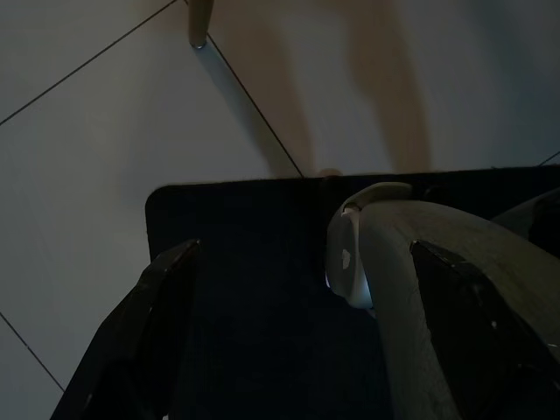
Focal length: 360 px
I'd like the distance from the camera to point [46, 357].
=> Roughly 59.5 cm
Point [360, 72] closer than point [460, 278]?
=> No
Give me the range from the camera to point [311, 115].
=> Roughly 60.0 cm
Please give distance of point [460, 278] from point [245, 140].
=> Roughly 54.0 cm
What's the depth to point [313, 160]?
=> Roughly 60.9 cm
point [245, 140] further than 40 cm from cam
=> Yes
